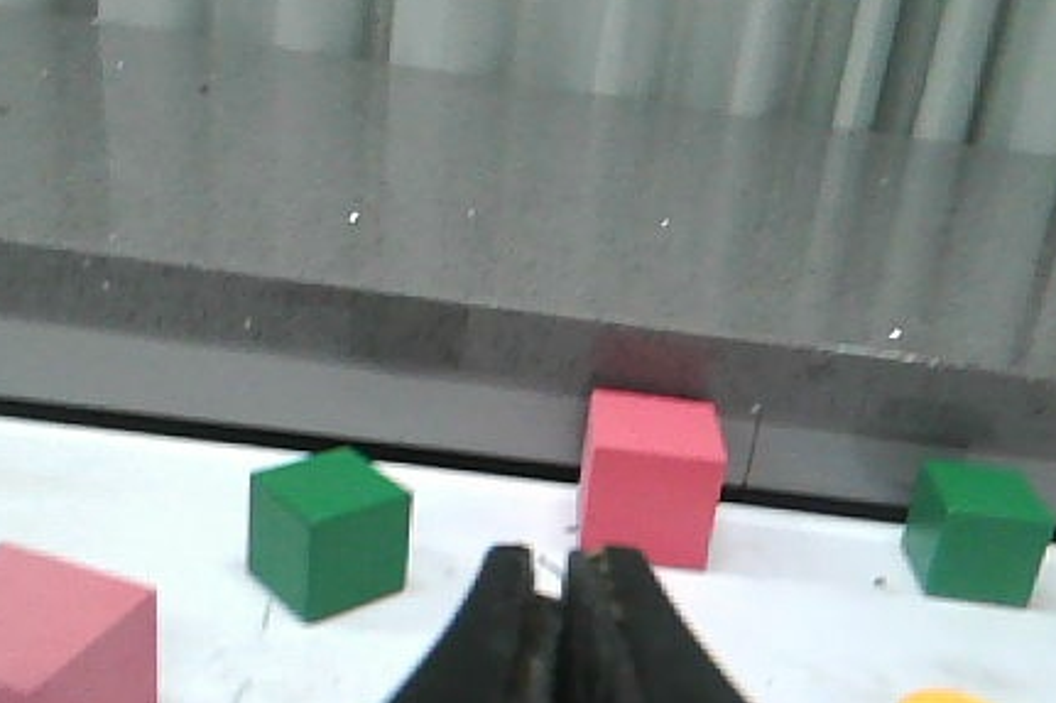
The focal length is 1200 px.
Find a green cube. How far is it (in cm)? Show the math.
Pixel: (327, 518)
Edges: (329, 451), (329, 613)
Size in pixels = 613 - 451 = 162 px
Real size: about 6.7 cm
Depth = focal length * real size / size in pixels = 1200 * 6.7 / 162 = 49.6 cm
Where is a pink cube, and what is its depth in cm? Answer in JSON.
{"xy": [13, 677], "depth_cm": 34.0}
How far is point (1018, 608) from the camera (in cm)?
56.2
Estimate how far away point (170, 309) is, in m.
0.583
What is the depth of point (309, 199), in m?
0.696
